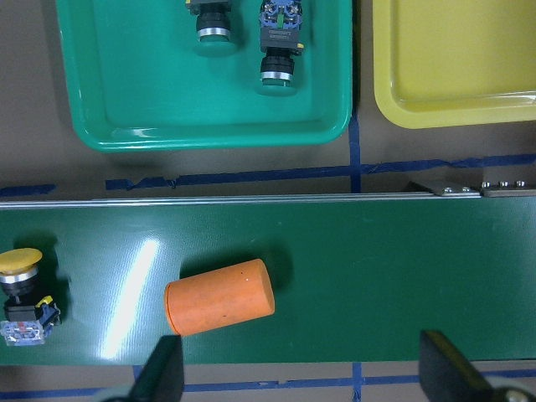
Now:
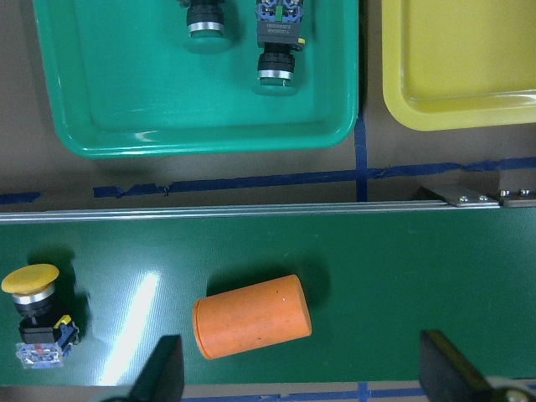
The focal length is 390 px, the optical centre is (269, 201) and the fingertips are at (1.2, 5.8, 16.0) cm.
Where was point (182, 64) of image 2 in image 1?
[191, 66]
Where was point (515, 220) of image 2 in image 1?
[492, 208]
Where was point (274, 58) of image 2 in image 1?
[275, 60]
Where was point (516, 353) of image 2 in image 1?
[495, 336]
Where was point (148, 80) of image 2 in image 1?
[159, 81]
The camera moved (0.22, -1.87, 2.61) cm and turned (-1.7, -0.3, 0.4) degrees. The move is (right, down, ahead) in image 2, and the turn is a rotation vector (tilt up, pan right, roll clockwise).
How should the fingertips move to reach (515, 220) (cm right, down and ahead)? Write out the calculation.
Match in image 1: (492, 208)
Lens distortion: small
Without the rotation = (492, 208) rotated by (1.7, 0.3, -0.4) degrees = (495, 195)
Parallax in y = 195 - 220 = -25 px
Pixels from centre = 195 - 201 = -6 px
Depth = (focal length × move down - pixels from centre × move ahead) / parallax = (390 × (-1.87) - (-6) × 2.61) / (-25) = (-729.3 - (-15.66)) / (-25) = -713.64 / (-25) = 28.5 cm
Right of the camera = (x - centre x) × depth / focal length = (515 - 269) × 28.5 / 390 = 18.0 cm
Down from the camera = (y - centre y) × depth / focal length = (220 - 201) × 28.5 / 390 = 1.4 cm
Offset = (right, down, depth) - fingertips = (18.0, 1.4, 28.5) - (1.2, 5.8, 16.0) = (16.8, -4.4, 12.5) cm
Would the fingertips close on that exact spot? no
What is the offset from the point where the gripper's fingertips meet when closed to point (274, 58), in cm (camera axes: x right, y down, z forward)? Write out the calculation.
Match in image 1: (275, 60)
Lens distortion: small
Without the rotation = (275, 60) rotated by (1.7, 0.3, -0.4) degrees = (276, 47)
Parallax in y = 47 - 58 = -11 px
Pixels from centre = 47 - 201 = -154 px
Depth = (focal length × move down - pixels from centre × move ahead) / parallax = (390 × (-1.87) - (-154) × 2.61) / (-11) = (-729.3 - (-401.94)) / (-11) = -327.36 / (-11) = 29.8 cm
Right of the camera = (x - centre x) × depth / focal length = (274 - 269) × 29.8 / 390 = 0.4 cm
Down from the camera = (y - centre y) × depth / focal length = (58 - 201) × 29.8 / 390 = -10.9 cm
Offset = (right, down, depth) - fingertips = (0.4, -10.9, 29.8) - (1.2, 5.8, 16.0) = (-0.8, -16.7, 13.8) cm
Would the fingertips close on that exact spot? no
